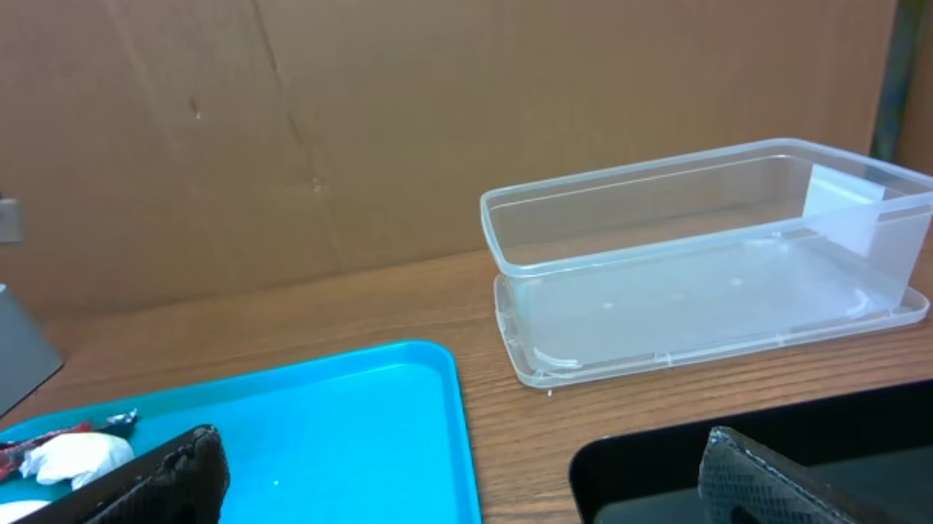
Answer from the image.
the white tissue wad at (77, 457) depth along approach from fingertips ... 19.1 centimeters
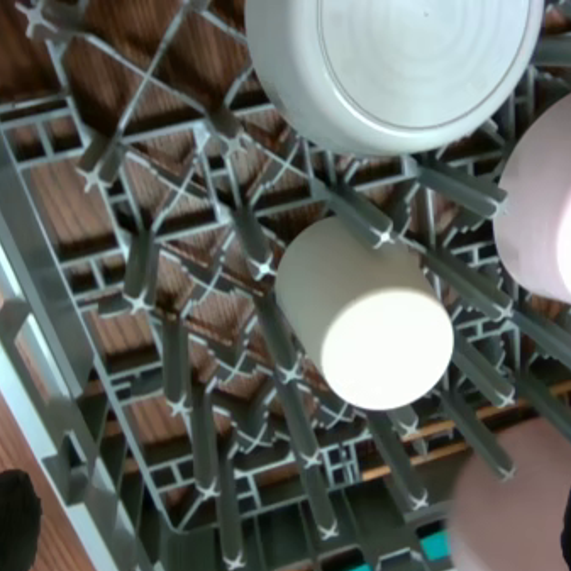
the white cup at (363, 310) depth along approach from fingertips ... 12.3 centimeters
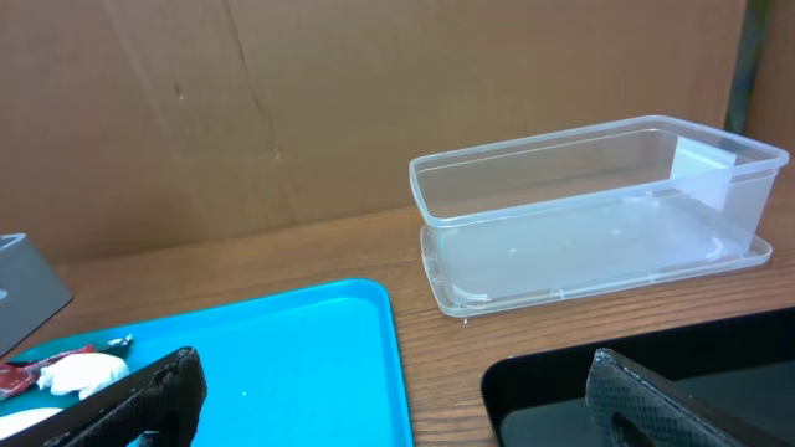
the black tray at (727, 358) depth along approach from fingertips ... 14.3 centimeters
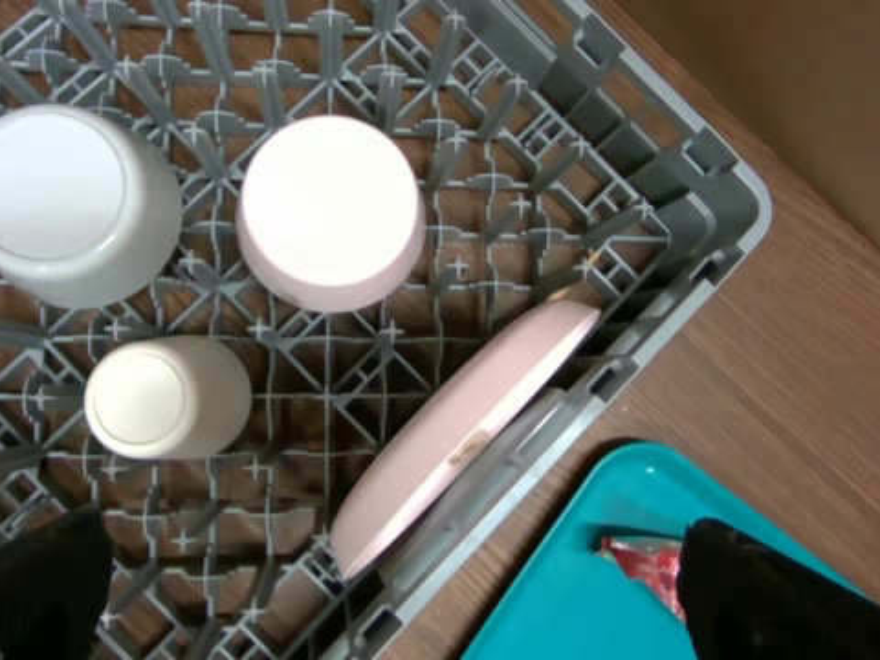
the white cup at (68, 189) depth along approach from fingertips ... 24.4 centimeters
